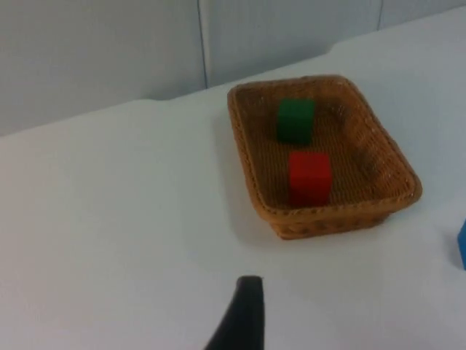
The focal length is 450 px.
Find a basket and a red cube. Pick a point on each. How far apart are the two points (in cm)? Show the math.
Basket: pixel (376, 184), depth ≈ 58.1 cm
Red cube: pixel (309, 170), depth ≈ 53.9 cm
Gap across the image ≈ 9.4 cm
Depth gap = 58.1 - 53.9 = 4.2 cm
Straight-line distance = √(gap across the image² + depth gap²) = √(9.4² + 4.2²) = 10.3 cm
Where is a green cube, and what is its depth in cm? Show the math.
Location: (295, 120)
Opposite edges: (293, 143), (297, 99)
Span in the image = √((297 - 293)² + (143 - 99)²) = 44 px
Physical span ≈ 6.3 cm
Depth = focal length × physical span / span in the image = 450 × 6.3 / 44 = 64.4 cm
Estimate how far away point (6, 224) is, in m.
0.572
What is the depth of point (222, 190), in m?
0.608
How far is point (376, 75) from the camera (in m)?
0.819
